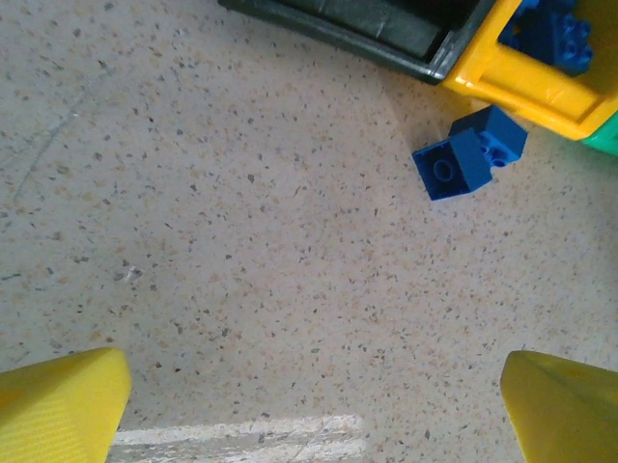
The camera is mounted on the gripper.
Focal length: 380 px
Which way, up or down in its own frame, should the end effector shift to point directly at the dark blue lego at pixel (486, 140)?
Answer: Up.
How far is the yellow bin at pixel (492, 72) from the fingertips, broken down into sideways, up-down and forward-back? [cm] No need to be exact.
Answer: 9 centimetres right; 6 centimetres up; 15 centimetres forward.
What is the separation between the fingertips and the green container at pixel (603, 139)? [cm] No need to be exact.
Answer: 26 centimetres.
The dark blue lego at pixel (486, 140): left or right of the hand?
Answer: Right.
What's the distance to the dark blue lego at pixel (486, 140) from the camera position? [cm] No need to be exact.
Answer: 21 centimetres.
